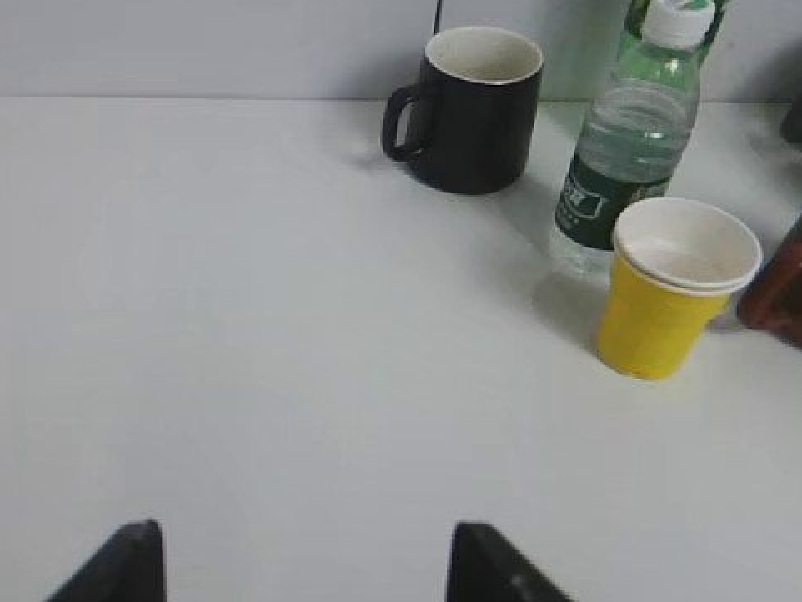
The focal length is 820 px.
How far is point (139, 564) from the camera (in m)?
0.11
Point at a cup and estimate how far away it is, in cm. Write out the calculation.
Pixel: (672, 285)
Edge pixels: (612, 243), (710, 322)
Apparent span = √((710 − 612)² + (322 − 243)²) = 126 px
Actual span ≈ 6.5 cm
Depth = focal length × actual span ÷ apparent span = 820 × 6.5 ÷ 126 = 42.3 cm
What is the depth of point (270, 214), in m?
0.57
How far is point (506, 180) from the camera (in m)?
0.59
